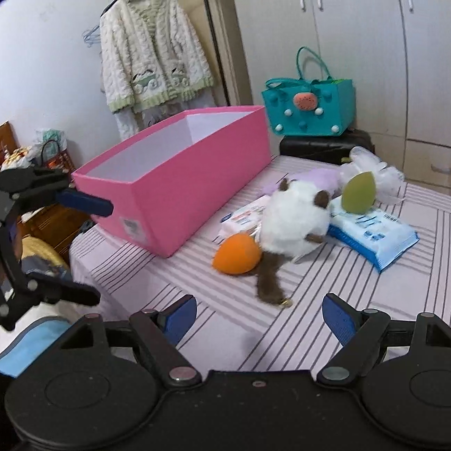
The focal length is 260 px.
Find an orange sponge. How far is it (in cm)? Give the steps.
Pixel: (239, 254)
Endpoints: (226, 273), (250, 236)
Span in pixels = √((250 - 226)² + (273 - 236)²) = 44 px
Real span ≈ 4.7 cm
Depth = focal length · real span / span in pixels = 260 · 4.7 / 44 = 27.8 cm
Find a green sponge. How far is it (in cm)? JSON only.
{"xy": [358, 193], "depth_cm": 28.9}
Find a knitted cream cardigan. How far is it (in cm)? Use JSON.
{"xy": [148, 71], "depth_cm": 92.1}
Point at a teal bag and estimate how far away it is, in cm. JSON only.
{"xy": [300, 107], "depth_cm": 81.8}
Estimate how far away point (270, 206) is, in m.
0.269
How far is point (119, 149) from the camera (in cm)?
39.7
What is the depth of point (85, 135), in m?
1.283
